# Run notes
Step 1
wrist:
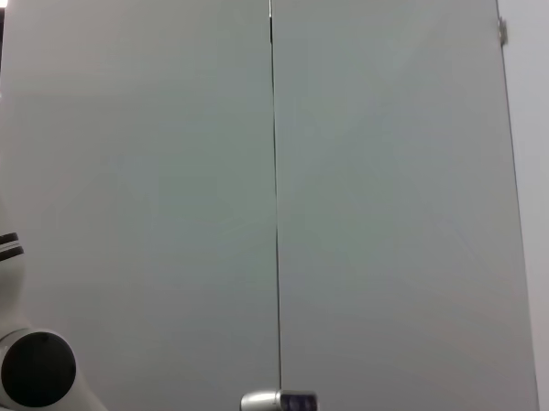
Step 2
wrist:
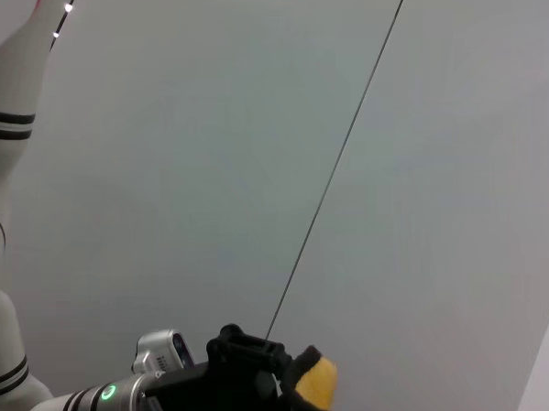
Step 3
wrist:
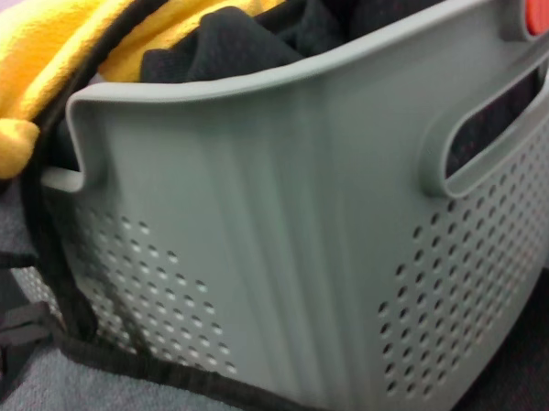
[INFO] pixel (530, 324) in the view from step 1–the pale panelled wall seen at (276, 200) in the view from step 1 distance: 44 centimetres
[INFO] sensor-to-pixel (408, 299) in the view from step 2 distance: 79 centimetres
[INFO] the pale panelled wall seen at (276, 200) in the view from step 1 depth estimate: 83 centimetres
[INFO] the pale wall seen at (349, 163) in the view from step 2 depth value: 77 centimetres
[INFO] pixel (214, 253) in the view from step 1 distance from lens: 80 centimetres
